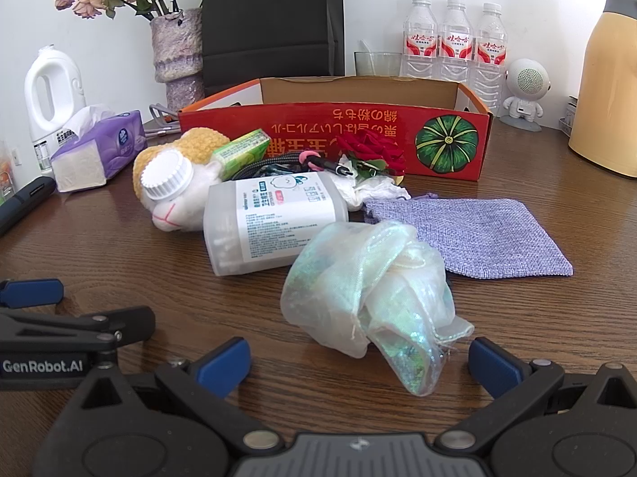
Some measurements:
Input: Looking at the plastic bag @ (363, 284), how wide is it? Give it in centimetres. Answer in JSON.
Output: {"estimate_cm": 6.3}
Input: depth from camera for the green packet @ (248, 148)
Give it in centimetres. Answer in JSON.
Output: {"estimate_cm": 26.9}
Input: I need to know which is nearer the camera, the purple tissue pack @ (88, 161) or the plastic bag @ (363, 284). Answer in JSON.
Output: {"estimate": "plastic bag"}
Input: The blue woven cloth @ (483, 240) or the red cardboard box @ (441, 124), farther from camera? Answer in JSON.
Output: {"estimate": "red cardboard box"}
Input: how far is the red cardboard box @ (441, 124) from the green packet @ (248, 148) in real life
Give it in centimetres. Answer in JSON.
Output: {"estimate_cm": 17.2}
